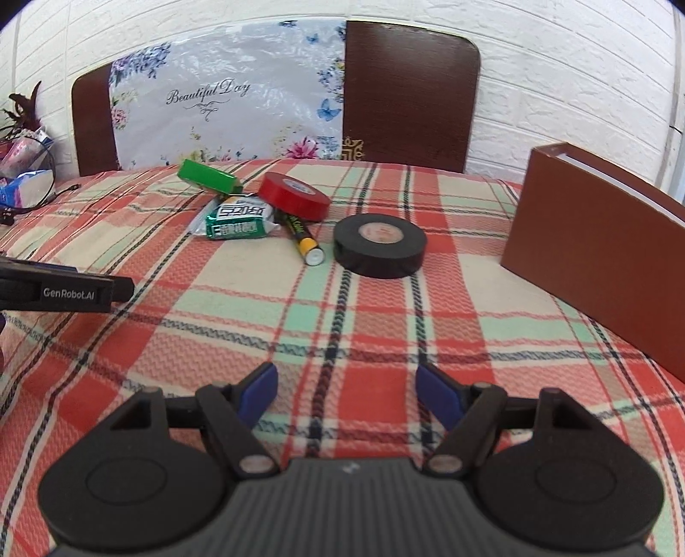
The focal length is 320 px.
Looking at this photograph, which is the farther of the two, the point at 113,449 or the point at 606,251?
the point at 606,251

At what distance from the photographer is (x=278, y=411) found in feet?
0.454

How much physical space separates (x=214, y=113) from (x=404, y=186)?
1.162 feet

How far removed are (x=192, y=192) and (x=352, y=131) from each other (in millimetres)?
264

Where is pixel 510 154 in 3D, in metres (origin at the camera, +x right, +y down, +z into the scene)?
(0.278, -0.245, 0.466)

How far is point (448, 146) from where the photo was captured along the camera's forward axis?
0.454 metres

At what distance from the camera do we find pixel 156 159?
0.497 meters

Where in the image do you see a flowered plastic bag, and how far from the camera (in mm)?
(223, 103), 433 mm

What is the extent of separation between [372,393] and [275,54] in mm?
502

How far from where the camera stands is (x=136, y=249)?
0.243 m

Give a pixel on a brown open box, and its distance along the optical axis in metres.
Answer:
(600, 257), 0.178 metres

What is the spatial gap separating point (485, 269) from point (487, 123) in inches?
13.71

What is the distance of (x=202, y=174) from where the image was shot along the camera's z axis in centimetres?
26.1

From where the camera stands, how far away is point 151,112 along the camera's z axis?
17.21 inches

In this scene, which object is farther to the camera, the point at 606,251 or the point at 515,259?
the point at 515,259

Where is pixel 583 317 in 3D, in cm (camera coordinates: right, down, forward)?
(18.5, 1.7, 20.4)

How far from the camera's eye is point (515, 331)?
189 mm

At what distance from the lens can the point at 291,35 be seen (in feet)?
1.197
